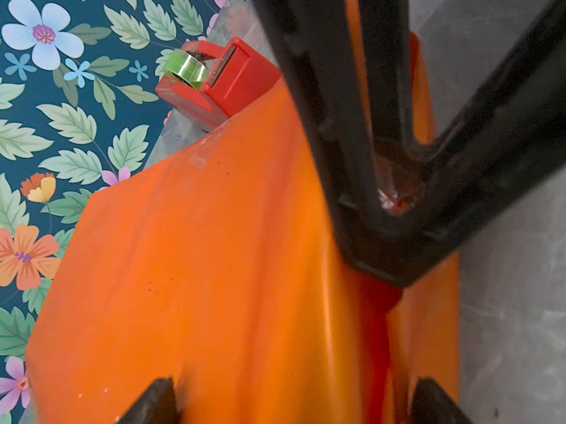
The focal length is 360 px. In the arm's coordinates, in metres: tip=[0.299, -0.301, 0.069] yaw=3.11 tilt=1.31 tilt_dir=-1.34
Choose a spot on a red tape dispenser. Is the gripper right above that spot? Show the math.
Red tape dispenser: at (208, 92)
Spot straight below the gripper: (294, 404)
Gap right in the image: about -0.069 m
Gap up in the image: about 0.196 m
Image right, in the arm's axes = (cos(yaw), sin(yaw)) = (cos(3.11), sin(3.11)) = (-1.000, 0.032)
Image up, in the arm's axes = (-sin(yaw), cos(yaw)) = (-0.032, -1.000)
Move = gap right * image right + gap up * image up = -0.069 * (-1.000, 0.032) + 0.196 * (-0.032, -1.000) = (0.063, -0.198) m
New position = tip + move = (0.299, -0.301) + (0.063, -0.198) = (0.362, -0.499) m
Distance to move = sqrt(0.063^2 + (-0.198)^2) = 0.208 m
Lined up (within 0.02 m)? 0.208 >= 0.02, so no
